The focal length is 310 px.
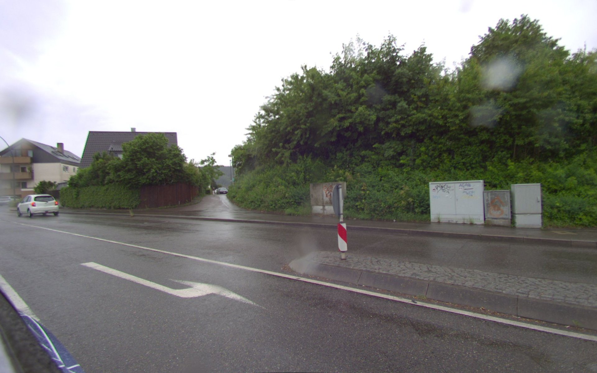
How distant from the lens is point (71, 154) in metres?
72.6

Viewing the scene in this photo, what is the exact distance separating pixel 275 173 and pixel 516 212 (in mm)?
13603

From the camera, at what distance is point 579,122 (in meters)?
12.2

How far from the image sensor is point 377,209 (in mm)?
13441

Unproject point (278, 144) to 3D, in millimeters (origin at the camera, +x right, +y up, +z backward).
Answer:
(-1027, 2593, -20141)

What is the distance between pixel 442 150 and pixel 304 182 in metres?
7.21

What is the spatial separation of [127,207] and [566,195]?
25.1 meters

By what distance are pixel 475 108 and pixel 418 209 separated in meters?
5.11

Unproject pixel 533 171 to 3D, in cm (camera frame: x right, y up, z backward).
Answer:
(1020, 59, -1320)

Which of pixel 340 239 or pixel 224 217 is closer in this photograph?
pixel 340 239

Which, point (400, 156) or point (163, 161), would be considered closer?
point (400, 156)

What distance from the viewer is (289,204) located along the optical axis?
54.0 ft

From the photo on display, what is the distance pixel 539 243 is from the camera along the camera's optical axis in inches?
321

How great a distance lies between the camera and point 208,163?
47.4 m

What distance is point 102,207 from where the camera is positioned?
24418mm

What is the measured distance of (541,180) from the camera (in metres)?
12.3

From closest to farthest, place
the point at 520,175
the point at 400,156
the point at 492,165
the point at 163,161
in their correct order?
the point at 520,175, the point at 492,165, the point at 400,156, the point at 163,161

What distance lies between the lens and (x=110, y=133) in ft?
129

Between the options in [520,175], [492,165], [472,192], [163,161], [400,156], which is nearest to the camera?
[472,192]

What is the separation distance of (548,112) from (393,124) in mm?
6033

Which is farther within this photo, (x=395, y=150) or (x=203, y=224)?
(x=395, y=150)

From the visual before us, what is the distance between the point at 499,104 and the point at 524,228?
5.54m

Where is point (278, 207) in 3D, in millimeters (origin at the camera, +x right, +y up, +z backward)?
(-827, -1164, -16871)
